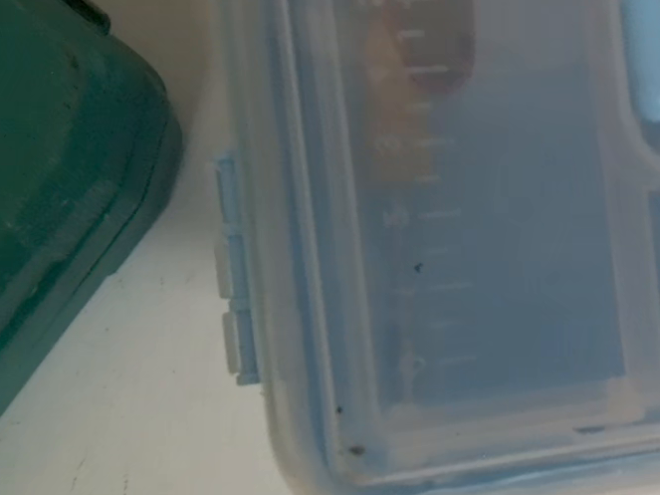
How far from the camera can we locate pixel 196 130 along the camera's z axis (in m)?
0.245

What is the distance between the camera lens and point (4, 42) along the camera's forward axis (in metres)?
0.194

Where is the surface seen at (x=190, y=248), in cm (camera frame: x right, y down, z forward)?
(-4.2, 0.2, 24.0)

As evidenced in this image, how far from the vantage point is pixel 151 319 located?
0.238 meters

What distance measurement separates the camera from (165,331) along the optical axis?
0.776 ft

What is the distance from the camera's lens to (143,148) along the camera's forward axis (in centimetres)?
21.1

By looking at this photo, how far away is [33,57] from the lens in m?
0.193

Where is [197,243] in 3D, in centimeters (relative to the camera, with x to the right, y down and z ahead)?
(-4.0, 0.0, 24.0)

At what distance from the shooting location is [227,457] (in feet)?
0.749

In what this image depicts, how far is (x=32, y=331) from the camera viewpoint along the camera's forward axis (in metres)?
0.210

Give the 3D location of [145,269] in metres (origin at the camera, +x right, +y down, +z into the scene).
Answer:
(-0.056, 0.008, 0.240)

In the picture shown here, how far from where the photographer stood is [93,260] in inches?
8.44
